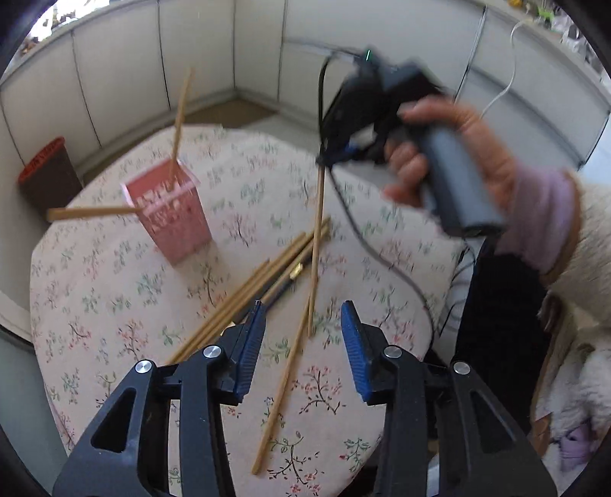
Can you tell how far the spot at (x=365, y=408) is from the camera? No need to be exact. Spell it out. Two hundred one millimetres.
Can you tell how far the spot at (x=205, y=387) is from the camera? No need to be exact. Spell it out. Fifty-nine millimetres.
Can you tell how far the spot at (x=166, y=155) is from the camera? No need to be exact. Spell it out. Three hundred eighty-nine millimetres.
